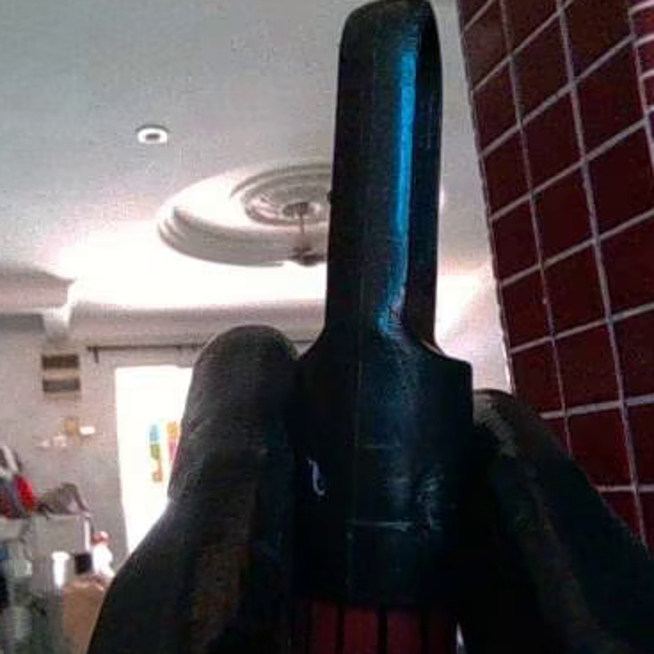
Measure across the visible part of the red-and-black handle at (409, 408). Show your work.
Real span ≈ 1.9 cm
Edge pixels: (297, 406), (470, 410)
Span in the image = √((470 - 297)² + (410 - 406)²) = 173 px
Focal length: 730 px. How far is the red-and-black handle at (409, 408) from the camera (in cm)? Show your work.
Distance = focal length × real span / span in the image = 730 × 1.9 / 173 = 8.0 cm
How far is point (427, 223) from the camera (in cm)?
8.2
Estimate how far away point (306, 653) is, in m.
0.079
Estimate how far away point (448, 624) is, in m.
0.079
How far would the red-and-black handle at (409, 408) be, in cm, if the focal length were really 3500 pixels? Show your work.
Distance = focal length × real span / span in the image = 3500 × 1.9 / 173 = 38.4 cm
